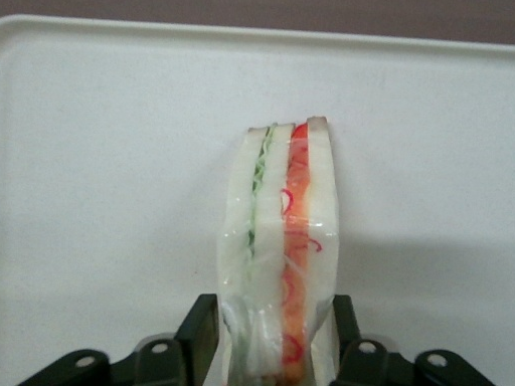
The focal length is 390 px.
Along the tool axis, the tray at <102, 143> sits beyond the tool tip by 7.1 centimeters.
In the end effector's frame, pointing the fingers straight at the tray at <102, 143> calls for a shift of 10.4 centimeters to the left and 6.7 centimeters up.
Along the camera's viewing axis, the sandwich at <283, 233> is 15.2 centimeters out.
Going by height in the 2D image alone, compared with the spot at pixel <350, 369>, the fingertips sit higher.
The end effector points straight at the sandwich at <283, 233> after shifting 0.3 centimeters to the right and 3.6 centimeters up.
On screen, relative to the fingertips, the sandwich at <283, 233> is higher.
